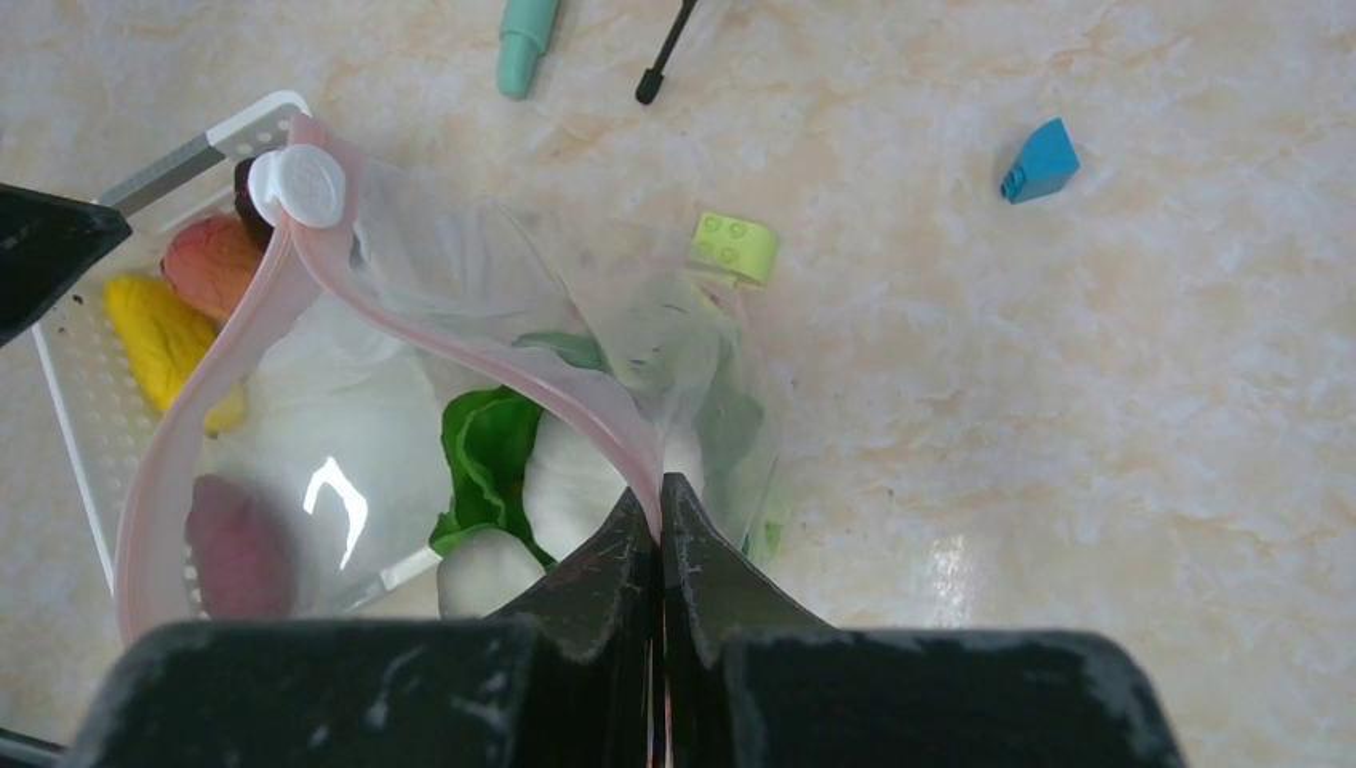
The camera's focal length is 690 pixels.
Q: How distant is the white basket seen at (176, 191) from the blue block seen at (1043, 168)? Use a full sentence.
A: Going straight from the blue block seen at (1043, 168) to the white basket seen at (176, 191) covers 524 millimetres.
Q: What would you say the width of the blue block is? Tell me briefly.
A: The blue block is approximately 31 millimetres in width.
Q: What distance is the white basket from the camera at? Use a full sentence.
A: The distance between the lens and the white basket is 434 millimetres.
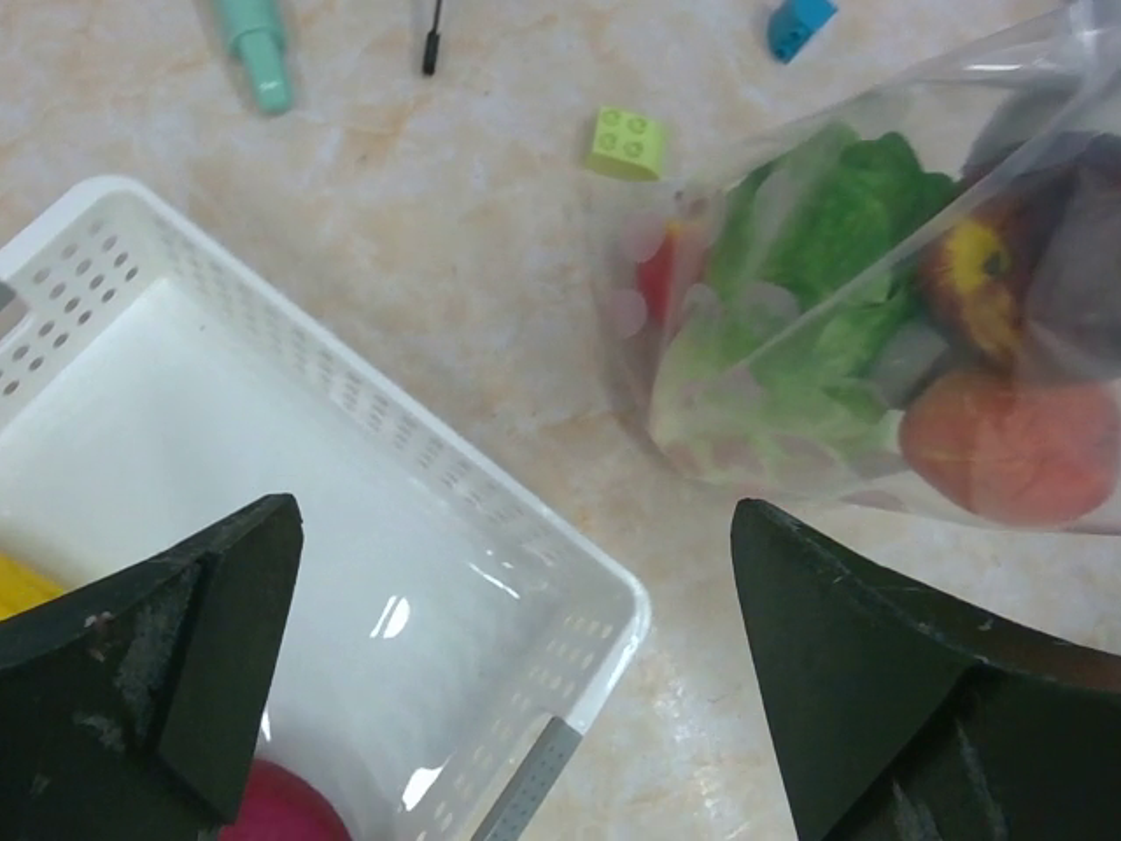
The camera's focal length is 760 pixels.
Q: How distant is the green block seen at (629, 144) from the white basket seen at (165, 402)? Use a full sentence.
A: Going straight from the white basket seen at (165, 402) to the green block seen at (629, 144) covers 290 millimetres.
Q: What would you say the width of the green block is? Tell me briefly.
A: The green block is approximately 42 millimetres in width.
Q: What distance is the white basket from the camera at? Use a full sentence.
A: The distance between the lens and the white basket is 371 millimetres.
